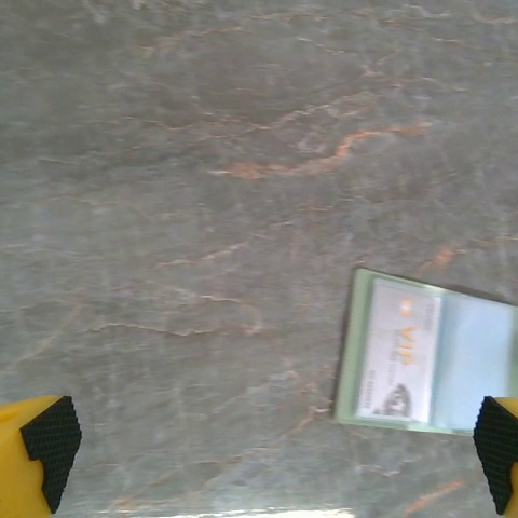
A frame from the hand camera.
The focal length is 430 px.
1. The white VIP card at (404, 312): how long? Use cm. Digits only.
9.3
